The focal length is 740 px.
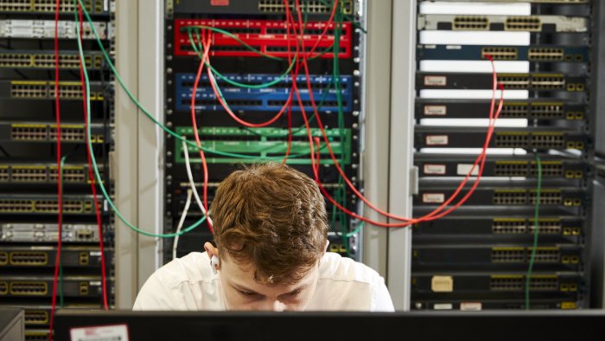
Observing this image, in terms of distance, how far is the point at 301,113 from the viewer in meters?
2.76

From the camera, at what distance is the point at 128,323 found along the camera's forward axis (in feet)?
2.26

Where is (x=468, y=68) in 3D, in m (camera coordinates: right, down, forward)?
(0.63, -0.38, 2.79)

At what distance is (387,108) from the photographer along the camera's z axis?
264 cm

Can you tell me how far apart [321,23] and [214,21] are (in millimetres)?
390

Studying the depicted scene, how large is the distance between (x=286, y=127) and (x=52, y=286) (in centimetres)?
105

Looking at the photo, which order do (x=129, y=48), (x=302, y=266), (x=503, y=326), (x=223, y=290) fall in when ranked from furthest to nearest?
(x=129, y=48), (x=223, y=290), (x=302, y=266), (x=503, y=326)

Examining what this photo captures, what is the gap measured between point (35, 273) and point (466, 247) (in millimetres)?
1633

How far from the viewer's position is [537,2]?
2762mm

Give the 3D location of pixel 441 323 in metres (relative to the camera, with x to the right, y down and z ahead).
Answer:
(0.13, 0.14, 0.70)

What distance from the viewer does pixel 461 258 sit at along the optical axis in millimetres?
2820

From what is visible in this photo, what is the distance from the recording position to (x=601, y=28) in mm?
2764

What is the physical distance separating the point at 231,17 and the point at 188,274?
1.41 meters

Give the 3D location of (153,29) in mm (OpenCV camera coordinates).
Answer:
(-514, -484, 2549)

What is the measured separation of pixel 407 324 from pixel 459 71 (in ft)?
7.26

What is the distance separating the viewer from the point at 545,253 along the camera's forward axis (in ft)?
9.31

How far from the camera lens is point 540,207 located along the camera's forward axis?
291cm

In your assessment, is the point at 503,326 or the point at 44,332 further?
the point at 44,332

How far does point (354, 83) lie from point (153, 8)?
773 millimetres

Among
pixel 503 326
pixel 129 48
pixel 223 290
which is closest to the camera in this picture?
pixel 503 326

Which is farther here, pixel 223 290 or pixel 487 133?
pixel 487 133

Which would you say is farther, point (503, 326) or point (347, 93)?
point (347, 93)

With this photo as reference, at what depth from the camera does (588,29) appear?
2811mm
